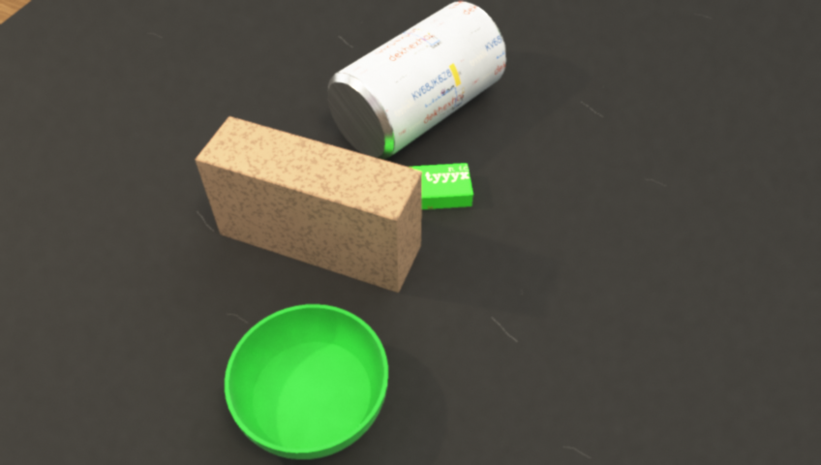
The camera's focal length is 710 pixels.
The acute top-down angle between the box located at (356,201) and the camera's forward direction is 69°.
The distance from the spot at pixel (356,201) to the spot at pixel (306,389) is 10.8 centimetres.
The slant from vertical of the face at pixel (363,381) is 89°.
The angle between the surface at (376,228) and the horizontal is 90°.
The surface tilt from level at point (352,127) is 90°.
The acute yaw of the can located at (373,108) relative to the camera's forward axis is 45°.
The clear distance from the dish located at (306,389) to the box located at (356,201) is 3.9 centimetres.
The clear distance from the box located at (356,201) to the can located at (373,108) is 4.9 centimetres.
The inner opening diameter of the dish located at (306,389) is 8.1 centimetres.
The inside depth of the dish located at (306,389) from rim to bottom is 2.4 centimetres.
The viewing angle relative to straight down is 38°.
